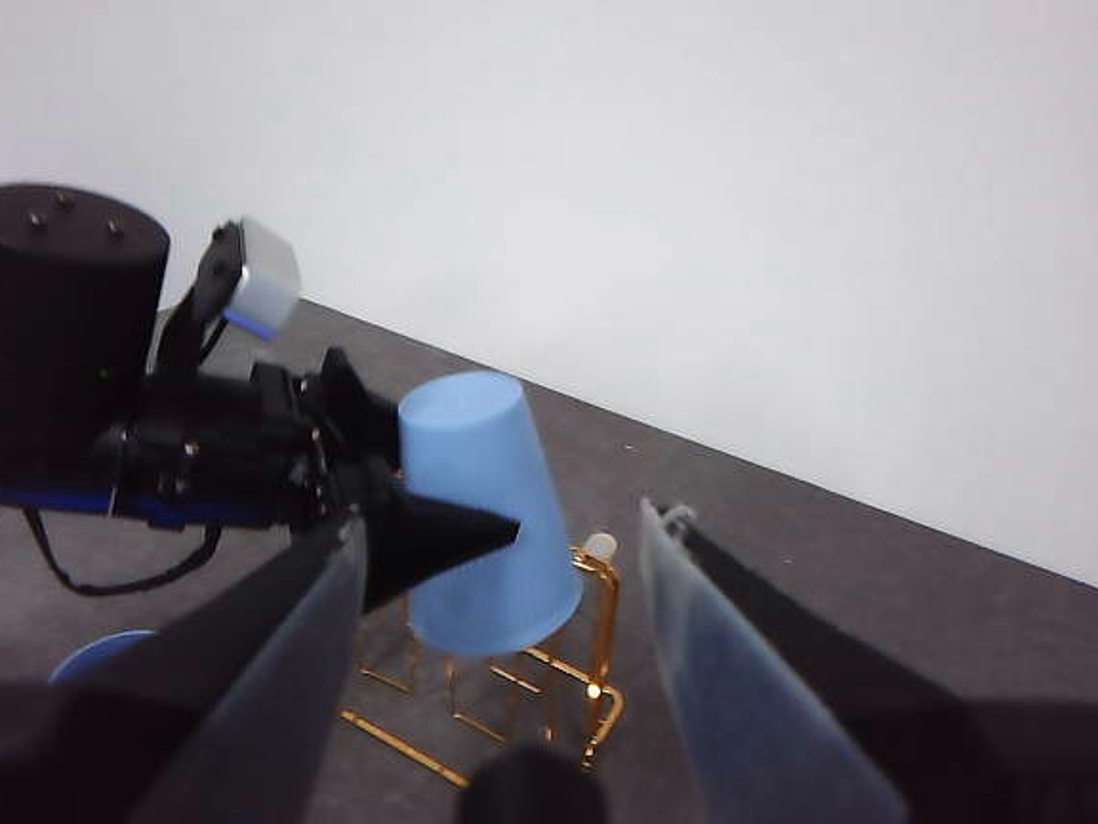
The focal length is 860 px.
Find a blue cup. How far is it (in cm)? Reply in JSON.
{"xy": [469, 437], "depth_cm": 32.9}
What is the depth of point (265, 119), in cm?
106.4
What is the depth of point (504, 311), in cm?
101.0
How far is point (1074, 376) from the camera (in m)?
0.727
